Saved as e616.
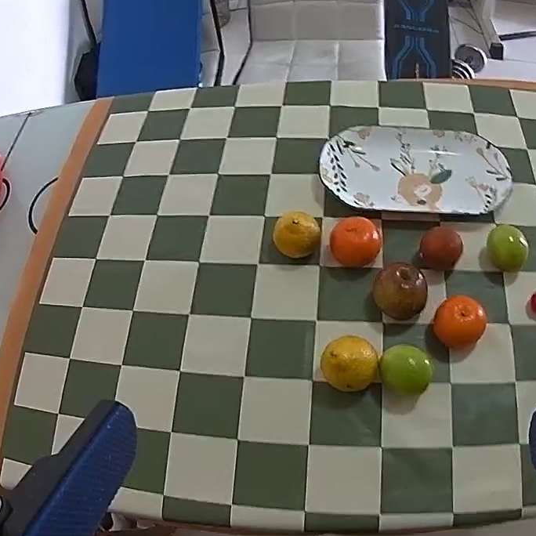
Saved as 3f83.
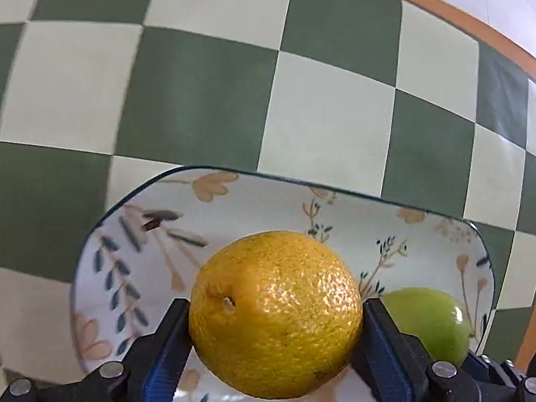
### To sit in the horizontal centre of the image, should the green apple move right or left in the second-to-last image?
left

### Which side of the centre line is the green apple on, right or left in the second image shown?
right

